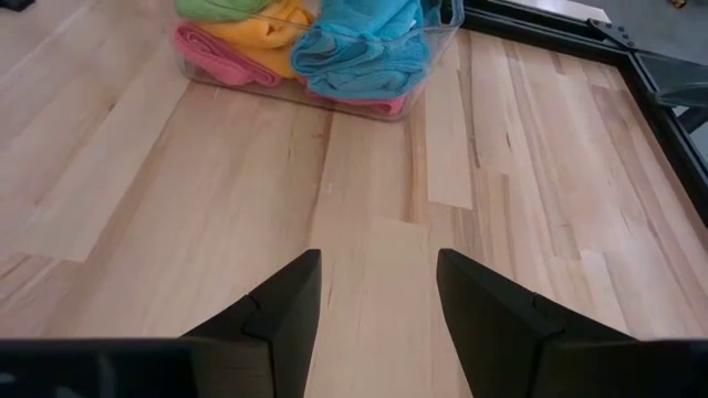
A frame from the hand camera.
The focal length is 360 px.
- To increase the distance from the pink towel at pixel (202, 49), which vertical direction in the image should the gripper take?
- Down.
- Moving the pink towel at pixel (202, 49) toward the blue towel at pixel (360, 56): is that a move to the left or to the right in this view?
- Right.
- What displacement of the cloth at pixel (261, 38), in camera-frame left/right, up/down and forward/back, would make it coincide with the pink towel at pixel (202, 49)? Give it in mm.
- 53mm to the left, 6mm down, 8mm forward.
